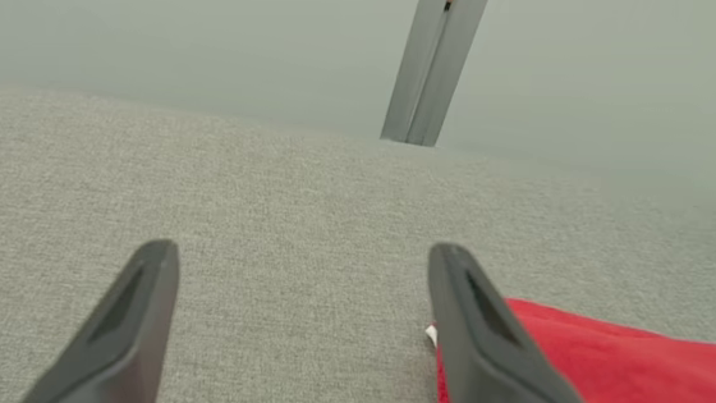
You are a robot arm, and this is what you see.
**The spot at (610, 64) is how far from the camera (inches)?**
31.3

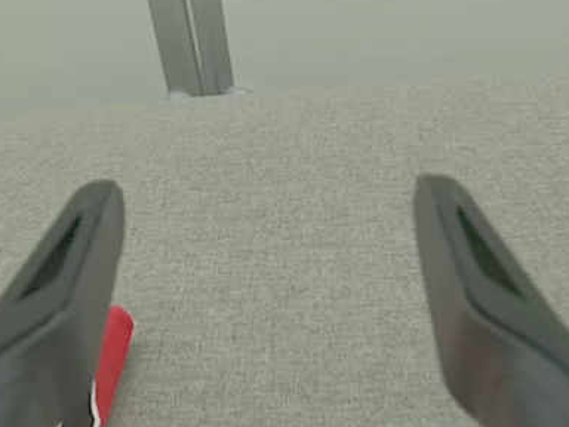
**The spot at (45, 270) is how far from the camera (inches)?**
3.5

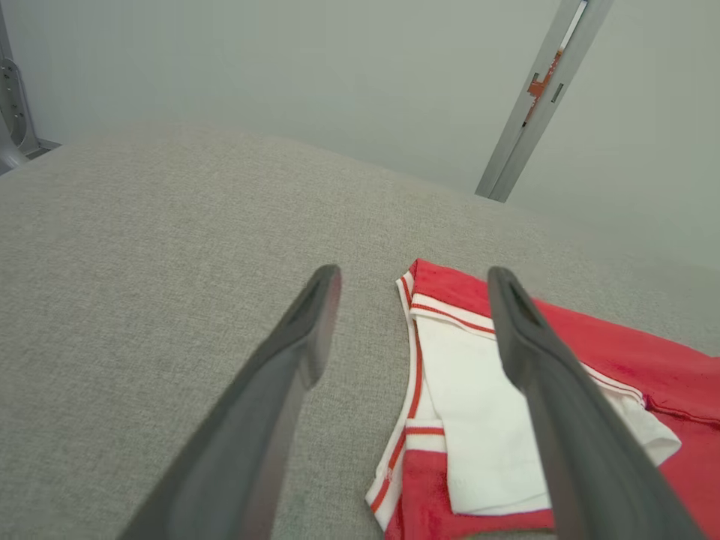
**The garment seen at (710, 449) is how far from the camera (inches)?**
8.4

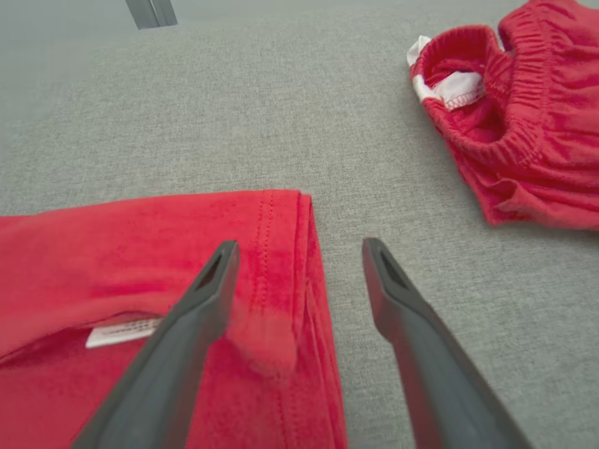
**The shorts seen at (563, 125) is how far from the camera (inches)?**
5.5

